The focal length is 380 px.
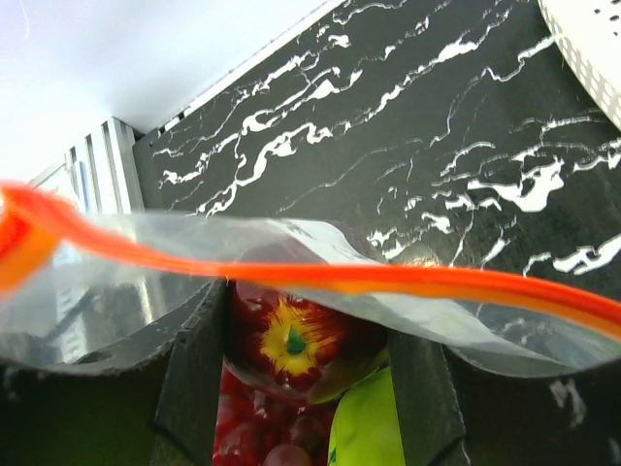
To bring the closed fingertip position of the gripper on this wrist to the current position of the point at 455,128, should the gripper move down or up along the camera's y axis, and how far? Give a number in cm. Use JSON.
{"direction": "up", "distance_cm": 9.9}

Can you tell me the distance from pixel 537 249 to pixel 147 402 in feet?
0.800

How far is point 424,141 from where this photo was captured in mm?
285

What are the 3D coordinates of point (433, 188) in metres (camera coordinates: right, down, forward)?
(0.086, -0.035, 0.275)

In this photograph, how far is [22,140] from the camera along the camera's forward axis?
0.441 m

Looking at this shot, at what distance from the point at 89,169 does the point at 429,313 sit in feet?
1.533

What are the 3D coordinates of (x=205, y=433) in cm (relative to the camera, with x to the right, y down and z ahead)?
(-2.9, 5.2, 9.9)

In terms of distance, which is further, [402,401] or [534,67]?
[534,67]

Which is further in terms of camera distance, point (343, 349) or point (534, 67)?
point (534, 67)

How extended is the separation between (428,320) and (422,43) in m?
0.278

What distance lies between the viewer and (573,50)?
21.9 cm

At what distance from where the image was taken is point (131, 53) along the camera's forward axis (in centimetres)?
39.4

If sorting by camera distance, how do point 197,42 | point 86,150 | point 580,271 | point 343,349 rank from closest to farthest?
point 343,349 → point 580,271 → point 197,42 → point 86,150

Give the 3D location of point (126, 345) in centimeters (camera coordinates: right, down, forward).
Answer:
(-4.1, 2.4, 8.3)

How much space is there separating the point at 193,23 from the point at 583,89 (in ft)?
1.162

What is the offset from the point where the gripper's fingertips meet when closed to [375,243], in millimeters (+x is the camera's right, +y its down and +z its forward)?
(48, -15, 135)

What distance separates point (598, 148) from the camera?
0.776 ft

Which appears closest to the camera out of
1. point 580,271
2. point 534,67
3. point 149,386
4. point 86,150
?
point 149,386

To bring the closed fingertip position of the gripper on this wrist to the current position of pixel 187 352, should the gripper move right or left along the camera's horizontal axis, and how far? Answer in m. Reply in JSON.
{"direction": "left", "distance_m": 0.027}

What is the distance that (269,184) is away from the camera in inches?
13.23

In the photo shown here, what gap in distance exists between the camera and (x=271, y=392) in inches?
4.93

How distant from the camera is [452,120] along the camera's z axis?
279mm

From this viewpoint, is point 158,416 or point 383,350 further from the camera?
point 383,350

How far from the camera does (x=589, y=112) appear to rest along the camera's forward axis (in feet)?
0.798

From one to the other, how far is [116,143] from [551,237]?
445 mm

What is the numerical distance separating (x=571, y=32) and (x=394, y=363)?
8.37 inches

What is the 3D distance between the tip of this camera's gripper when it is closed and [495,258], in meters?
0.155
